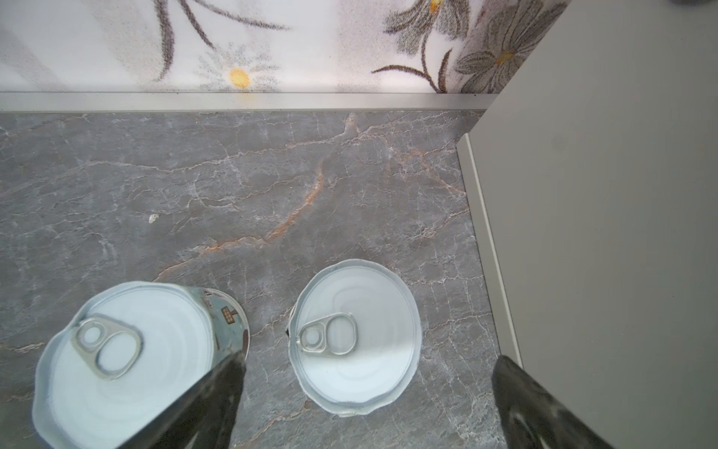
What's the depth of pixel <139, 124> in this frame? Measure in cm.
About 22.0 cm
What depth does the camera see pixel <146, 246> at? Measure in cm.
About 19.1 cm
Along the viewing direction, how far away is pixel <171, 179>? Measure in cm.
About 21.0 cm
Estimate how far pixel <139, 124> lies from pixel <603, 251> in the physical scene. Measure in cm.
About 34.8 cm
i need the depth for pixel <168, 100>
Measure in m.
About 0.241 m
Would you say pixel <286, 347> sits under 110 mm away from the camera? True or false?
False
